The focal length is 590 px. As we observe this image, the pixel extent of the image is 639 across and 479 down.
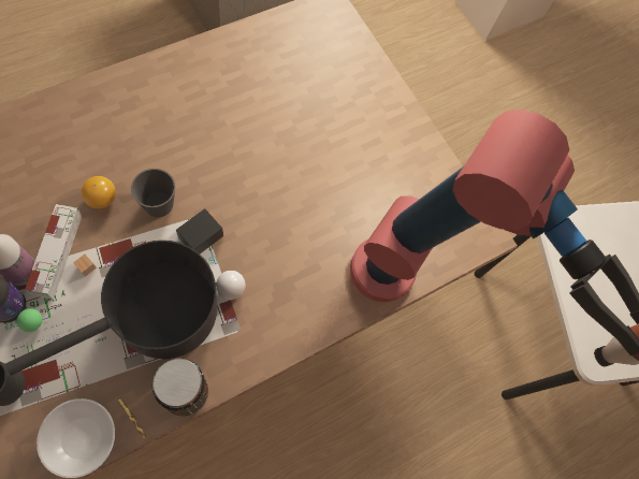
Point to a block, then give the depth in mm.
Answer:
(85, 265), 1139 mm

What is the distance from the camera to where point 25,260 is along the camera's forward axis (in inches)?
42.70

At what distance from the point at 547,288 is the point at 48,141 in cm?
151.9

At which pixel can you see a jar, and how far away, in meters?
(180,387), 0.974 meters

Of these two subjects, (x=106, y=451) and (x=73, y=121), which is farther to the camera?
(x=73, y=121)

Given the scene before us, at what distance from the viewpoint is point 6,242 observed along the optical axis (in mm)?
1028

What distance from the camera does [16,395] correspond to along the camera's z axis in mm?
1052

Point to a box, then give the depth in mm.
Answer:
[54, 251], 1129 mm

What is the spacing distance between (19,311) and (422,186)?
0.86 m

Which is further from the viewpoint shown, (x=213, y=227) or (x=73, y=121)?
(x=73, y=121)

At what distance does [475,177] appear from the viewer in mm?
704

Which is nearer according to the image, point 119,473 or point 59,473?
point 59,473

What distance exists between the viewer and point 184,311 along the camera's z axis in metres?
1.15

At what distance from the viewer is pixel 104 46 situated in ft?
6.78

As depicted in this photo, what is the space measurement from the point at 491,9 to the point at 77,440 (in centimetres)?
193.7

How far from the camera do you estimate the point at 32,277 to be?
3.632 feet

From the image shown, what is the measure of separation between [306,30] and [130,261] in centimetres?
71.6

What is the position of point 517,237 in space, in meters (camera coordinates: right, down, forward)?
(0.534, -0.004, 1.615)

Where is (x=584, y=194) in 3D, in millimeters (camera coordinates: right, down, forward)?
(919, -155, 2073)

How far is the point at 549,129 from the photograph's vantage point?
2.340 ft
